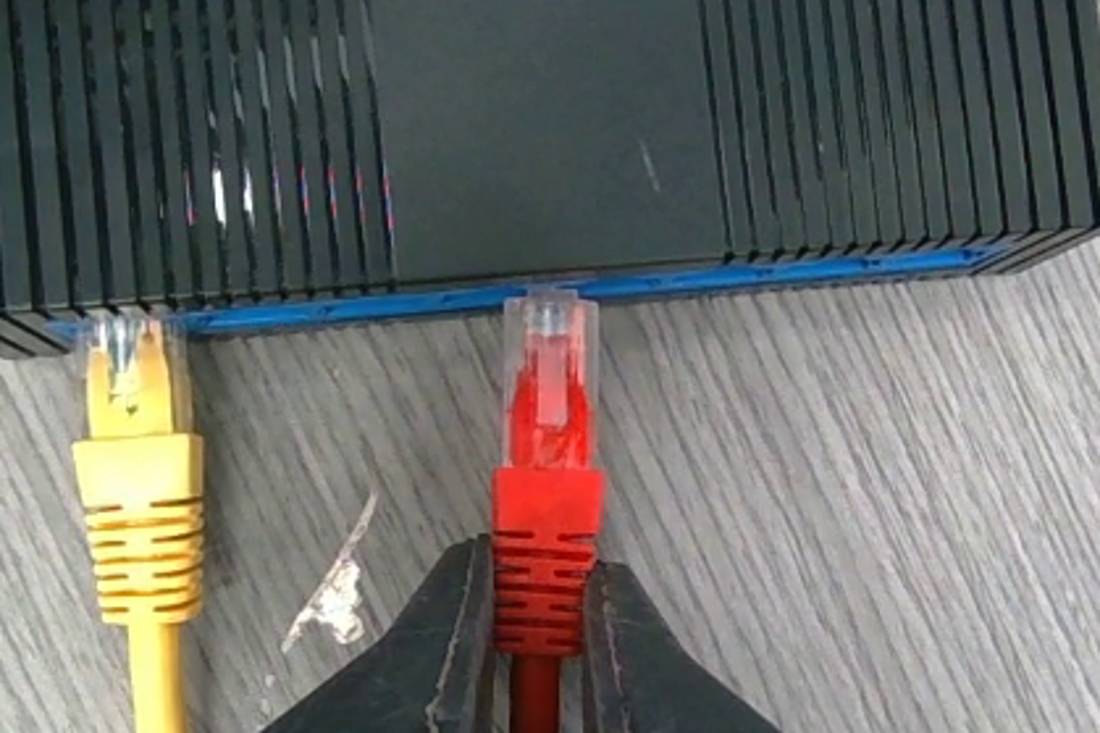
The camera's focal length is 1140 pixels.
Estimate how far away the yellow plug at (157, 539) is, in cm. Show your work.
Actual size ~ 1.2 cm
Edges: (90, 539), (200, 539)
Apparent size = 200 - 90 = 110 px
Distance from the camera = focal length * actual size / apparent size = 1140 * 1.2 / 110 = 12.4 cm
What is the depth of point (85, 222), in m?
0.123
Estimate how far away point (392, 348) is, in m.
0.153
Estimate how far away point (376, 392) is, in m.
0.152
